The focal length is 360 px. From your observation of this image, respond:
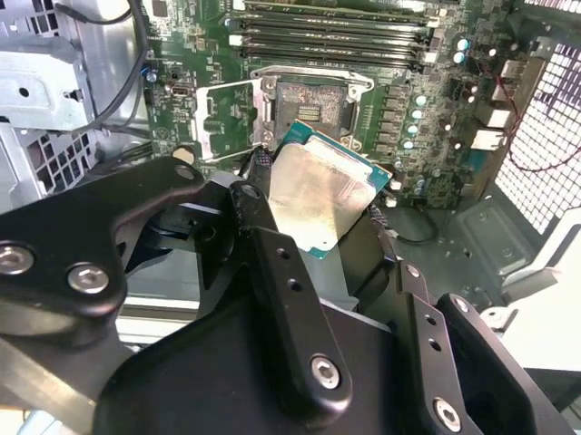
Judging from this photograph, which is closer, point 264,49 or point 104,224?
point 104,224

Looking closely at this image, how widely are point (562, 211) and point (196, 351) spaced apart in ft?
0.850

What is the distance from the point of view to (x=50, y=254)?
0.061m

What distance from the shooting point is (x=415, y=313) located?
0.091 metres

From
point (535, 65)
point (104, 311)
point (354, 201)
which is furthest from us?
point (535, 65)

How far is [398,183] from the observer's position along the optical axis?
335 mm

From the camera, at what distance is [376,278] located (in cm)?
12.4

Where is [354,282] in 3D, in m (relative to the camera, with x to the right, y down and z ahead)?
(0.024, 0.025, 0.133)

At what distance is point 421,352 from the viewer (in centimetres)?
7.8

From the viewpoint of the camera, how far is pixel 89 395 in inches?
2.12

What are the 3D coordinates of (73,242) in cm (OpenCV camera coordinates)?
(-3.9, 0.5, 6.5)

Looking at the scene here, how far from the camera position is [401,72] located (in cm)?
29.3

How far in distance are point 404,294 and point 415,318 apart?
0.012 meters

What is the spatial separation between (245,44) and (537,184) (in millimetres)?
240

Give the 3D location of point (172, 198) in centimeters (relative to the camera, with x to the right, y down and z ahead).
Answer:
(-3.0, -0.4, 9.3)

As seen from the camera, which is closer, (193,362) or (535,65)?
(193,362)

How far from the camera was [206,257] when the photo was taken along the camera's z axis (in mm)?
108

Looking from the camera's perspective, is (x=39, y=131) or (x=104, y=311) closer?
(x=104, y=311)

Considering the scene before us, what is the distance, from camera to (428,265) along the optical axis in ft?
1.003

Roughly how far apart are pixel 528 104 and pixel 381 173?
8.12 inches

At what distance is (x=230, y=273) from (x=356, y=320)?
0.034 m

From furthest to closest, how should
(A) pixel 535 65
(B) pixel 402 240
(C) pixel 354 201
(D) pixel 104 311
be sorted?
(B) pixel 402 240 → (A) pixel 535 65 → (C) pixel 354 201 → (D) pixel 104 311

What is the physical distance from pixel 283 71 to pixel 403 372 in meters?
0.266
